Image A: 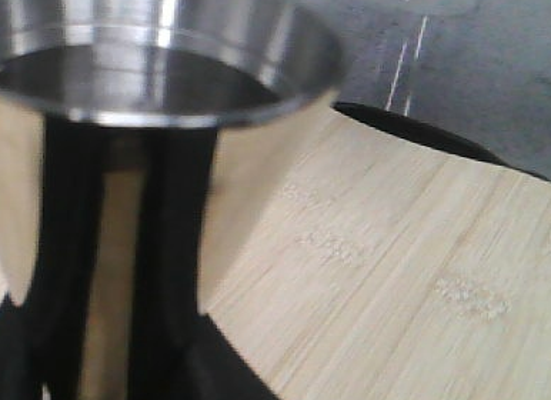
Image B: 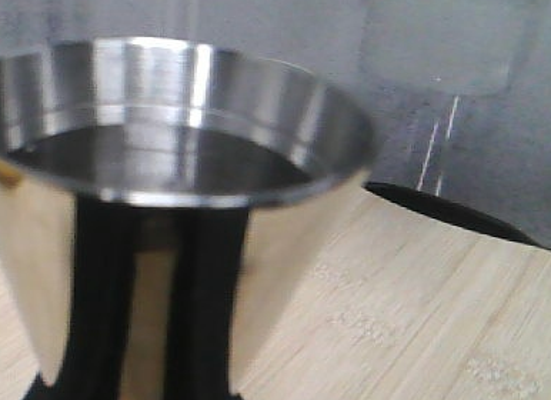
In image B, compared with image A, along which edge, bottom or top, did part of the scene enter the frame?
top
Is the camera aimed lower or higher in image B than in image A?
higher
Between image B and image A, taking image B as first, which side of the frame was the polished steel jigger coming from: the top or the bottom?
the bottom
